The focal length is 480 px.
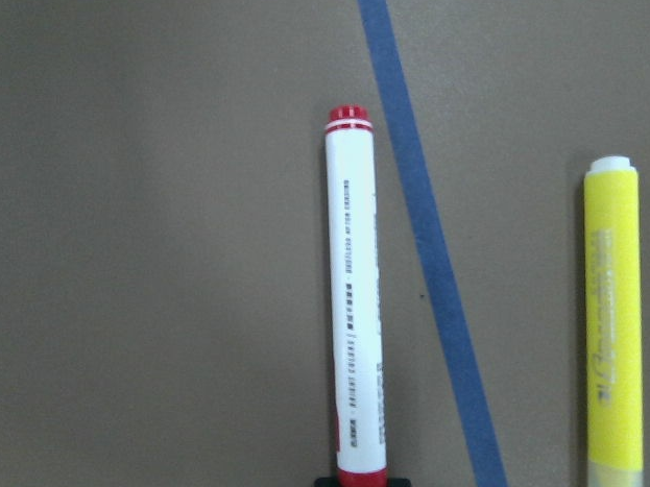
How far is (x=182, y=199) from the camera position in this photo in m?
0.16

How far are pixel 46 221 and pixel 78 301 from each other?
0.03 meters

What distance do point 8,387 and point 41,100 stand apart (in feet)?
0.32

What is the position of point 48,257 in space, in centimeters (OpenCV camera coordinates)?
(-9.2, 0.5, 16.1)

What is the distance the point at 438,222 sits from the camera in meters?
0.17

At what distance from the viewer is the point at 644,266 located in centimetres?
16.4

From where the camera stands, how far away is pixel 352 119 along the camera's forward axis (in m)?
0.15

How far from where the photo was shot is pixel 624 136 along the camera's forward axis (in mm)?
170

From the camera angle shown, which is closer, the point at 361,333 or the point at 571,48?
the point at 361,333

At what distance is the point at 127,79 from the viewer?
0.17 metres

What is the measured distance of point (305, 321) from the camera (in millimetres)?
160

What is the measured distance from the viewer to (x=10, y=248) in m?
0.16

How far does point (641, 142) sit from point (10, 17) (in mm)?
226

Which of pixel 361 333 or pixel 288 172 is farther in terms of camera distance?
pixel 288 172

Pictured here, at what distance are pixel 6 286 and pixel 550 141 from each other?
7.51 inches

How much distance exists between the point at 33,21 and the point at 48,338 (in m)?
0.11

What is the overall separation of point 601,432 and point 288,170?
131 mm

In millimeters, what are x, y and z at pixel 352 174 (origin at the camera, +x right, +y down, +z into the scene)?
(8, -21, 149)

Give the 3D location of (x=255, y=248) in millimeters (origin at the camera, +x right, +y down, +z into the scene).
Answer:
(-23, 2, 163)

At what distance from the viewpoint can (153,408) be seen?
15.6 centimetres
